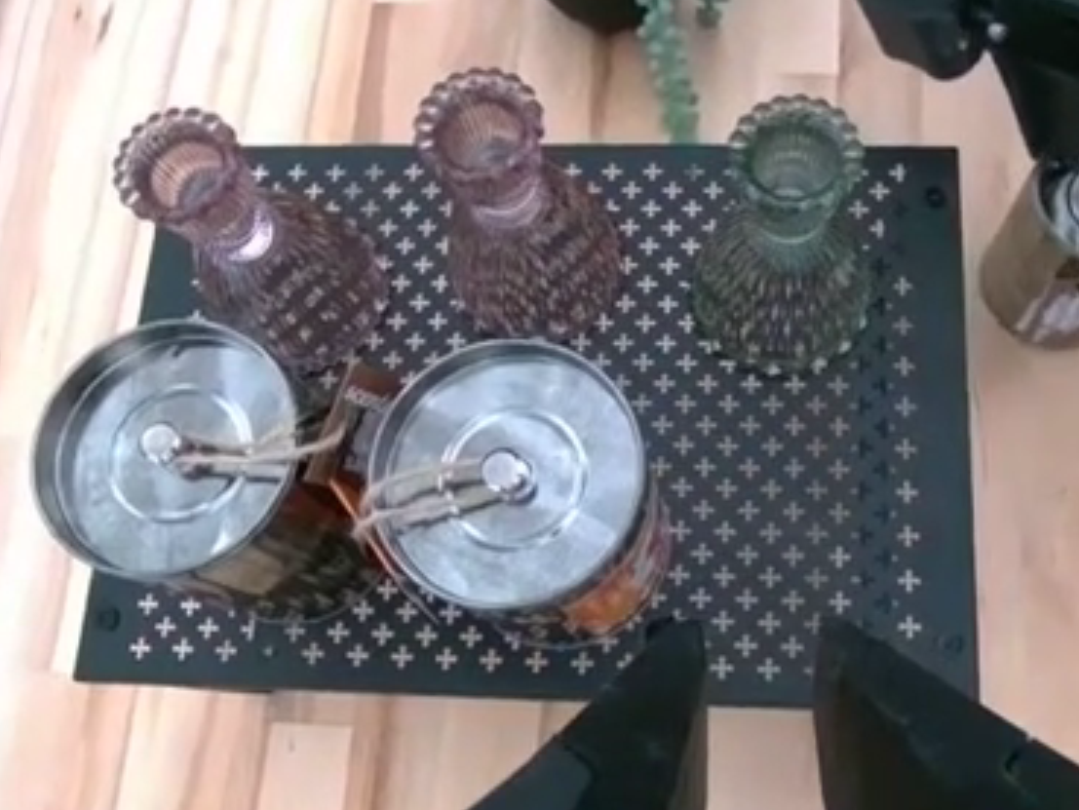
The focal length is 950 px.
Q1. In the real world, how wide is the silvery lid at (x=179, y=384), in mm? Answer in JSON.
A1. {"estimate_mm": 75}

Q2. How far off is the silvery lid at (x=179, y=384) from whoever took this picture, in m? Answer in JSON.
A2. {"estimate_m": 0.272}

